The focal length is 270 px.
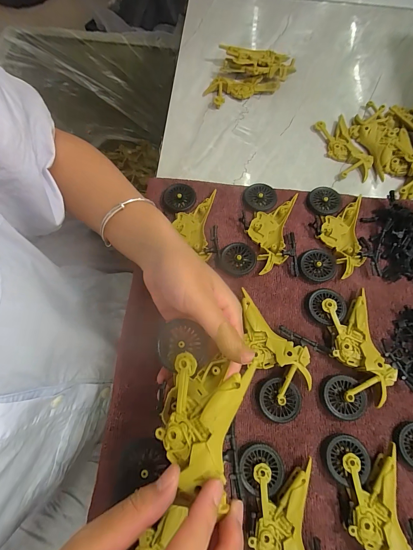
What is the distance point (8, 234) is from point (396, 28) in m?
0.615

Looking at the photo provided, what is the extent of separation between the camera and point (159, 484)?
148mm

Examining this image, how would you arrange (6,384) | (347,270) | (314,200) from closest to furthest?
1. (6,384)
2. (347,270)
3. (314,200)

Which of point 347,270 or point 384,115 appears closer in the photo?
point 347,270

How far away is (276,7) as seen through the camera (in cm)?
45.1

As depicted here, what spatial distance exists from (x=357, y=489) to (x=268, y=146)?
14.45 inches

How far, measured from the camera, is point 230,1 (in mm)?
465

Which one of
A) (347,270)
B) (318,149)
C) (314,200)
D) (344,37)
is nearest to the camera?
(347,270)

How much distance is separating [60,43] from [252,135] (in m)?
0.527

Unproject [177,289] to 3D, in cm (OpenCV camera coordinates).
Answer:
(-2.0, 1.0, 19.1)

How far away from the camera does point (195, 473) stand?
0.153m

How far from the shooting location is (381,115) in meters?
0.355

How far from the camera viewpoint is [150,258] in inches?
8.79

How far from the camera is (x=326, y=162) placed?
0.349m

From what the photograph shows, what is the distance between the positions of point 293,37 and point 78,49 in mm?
454

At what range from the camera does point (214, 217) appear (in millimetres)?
315

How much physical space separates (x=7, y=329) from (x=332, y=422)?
270mm

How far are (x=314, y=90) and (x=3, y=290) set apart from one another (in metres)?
0.447

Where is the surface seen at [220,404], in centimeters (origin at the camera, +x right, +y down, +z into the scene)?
(0.8, 7.2, 15.3)

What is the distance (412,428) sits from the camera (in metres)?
0.239

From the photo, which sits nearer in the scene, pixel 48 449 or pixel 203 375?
pixel 203 375

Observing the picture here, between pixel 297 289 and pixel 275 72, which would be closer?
pixel 297 289

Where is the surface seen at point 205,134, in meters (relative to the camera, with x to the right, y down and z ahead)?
(-0.002, -0.185, 0.360)
